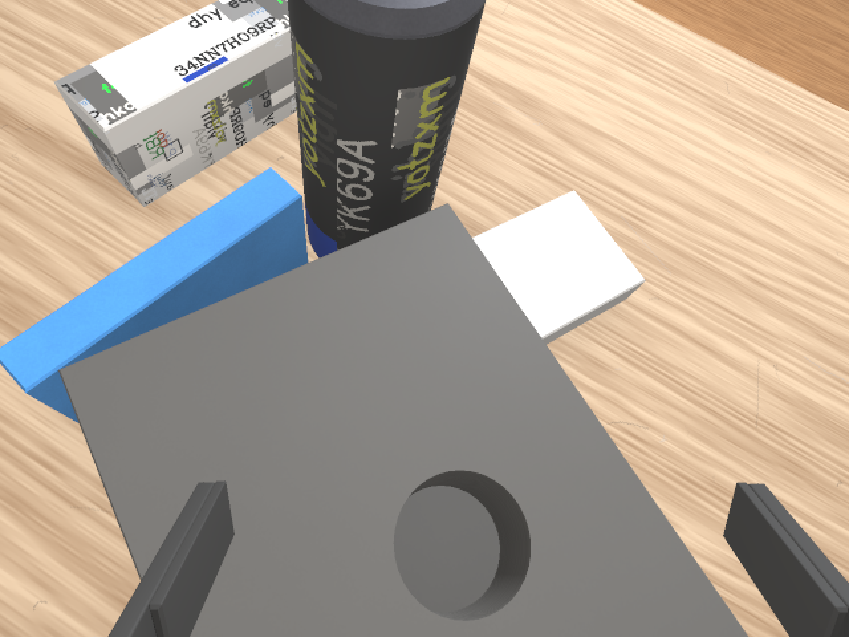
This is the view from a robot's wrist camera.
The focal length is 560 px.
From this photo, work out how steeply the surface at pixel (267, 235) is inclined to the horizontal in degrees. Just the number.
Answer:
90
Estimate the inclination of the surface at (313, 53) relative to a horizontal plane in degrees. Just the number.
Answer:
90
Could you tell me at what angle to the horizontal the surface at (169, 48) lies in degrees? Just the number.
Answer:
0
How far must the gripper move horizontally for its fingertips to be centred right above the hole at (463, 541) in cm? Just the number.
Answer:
0.6
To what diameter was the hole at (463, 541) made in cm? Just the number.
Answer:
3.5
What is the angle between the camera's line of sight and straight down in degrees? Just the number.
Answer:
25
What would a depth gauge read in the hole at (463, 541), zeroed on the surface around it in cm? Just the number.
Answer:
3.0
